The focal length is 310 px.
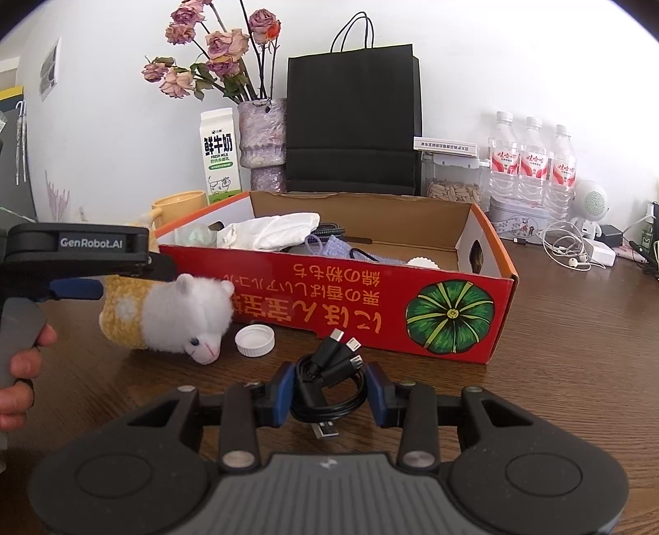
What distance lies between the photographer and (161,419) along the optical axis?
0.072 meters

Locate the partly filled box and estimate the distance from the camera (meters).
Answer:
(449, 325), 0.194 meters

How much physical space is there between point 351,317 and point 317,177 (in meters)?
0.427

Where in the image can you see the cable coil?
(330, 387)

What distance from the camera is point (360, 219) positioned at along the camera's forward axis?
0.408 m

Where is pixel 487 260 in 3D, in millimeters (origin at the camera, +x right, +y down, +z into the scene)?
(133, -31, 236)

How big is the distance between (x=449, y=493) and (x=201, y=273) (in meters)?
0.240

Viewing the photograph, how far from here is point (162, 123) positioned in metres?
0.754

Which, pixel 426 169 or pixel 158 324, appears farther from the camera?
pixel 426 169

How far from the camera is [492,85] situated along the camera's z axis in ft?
1.412

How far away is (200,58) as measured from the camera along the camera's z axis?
60.3 cm

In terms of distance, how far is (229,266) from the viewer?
0.225m

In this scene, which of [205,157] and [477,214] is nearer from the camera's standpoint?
[477,214]

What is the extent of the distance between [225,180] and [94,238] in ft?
1.725

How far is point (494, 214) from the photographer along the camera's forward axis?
450 mm

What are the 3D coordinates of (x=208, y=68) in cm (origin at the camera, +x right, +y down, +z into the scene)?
(-23.3, -43.7, 42.9)

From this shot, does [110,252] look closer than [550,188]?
Yes

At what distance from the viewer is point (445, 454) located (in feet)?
0.470

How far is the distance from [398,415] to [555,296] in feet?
1.017
